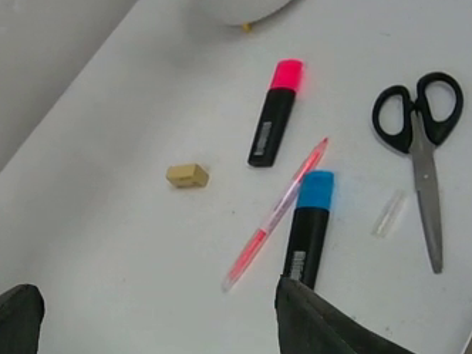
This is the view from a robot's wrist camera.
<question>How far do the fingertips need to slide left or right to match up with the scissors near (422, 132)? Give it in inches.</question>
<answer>Right 7.1in</answer>
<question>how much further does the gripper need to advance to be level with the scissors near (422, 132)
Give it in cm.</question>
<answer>About 22.2cm</answer>
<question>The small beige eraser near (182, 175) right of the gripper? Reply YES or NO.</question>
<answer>YES</answer>
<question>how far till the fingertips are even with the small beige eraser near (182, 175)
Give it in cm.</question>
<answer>About 27.4cm</answer>
